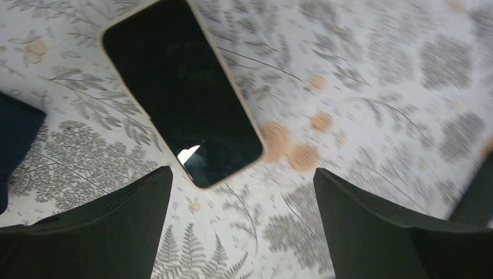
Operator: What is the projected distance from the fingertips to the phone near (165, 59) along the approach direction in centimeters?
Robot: roughly 8.6 centimetres
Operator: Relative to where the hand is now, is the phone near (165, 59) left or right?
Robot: left
